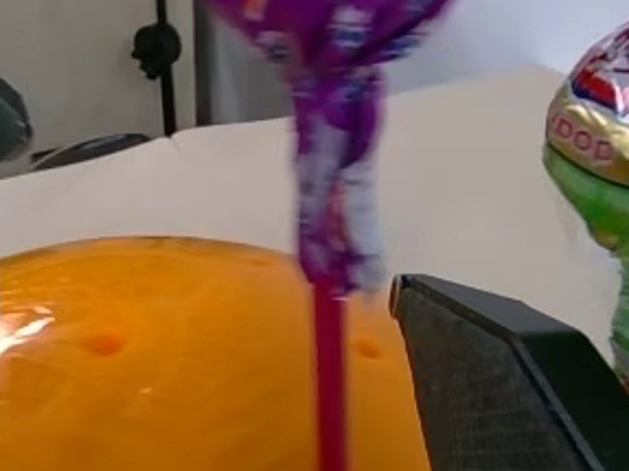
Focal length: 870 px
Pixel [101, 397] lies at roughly 147 mm from the camera.
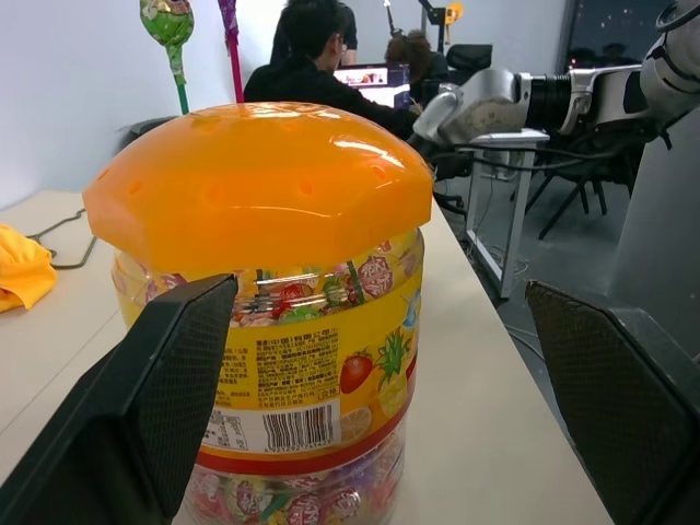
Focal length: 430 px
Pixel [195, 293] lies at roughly 81 mm from the camera.
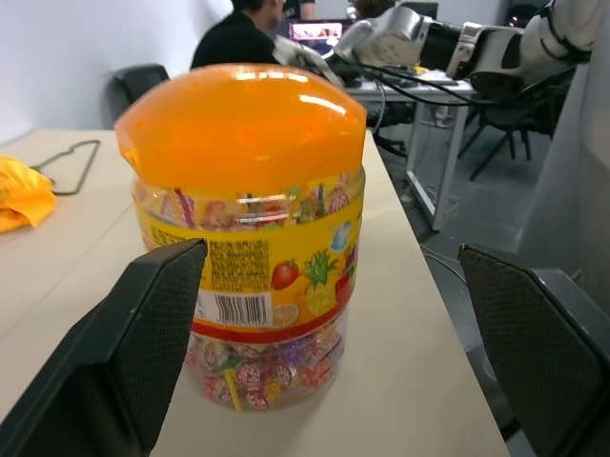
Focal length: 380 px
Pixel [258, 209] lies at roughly 161 mm from the camera.
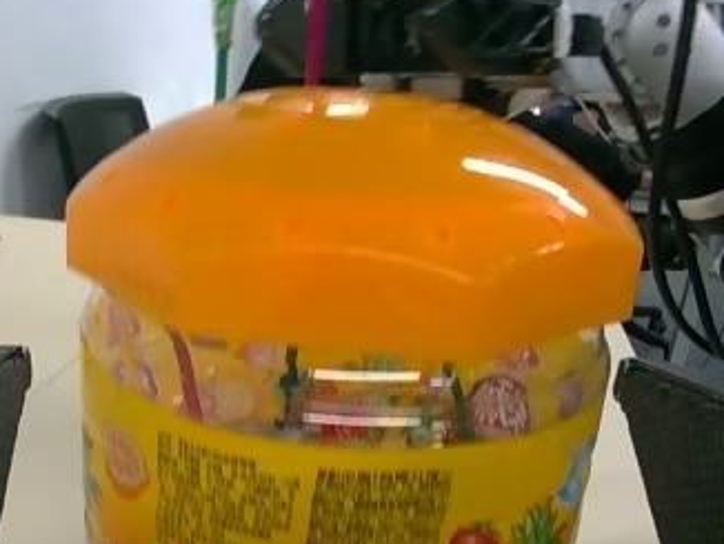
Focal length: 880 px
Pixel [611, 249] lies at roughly 178 mm from the camera.
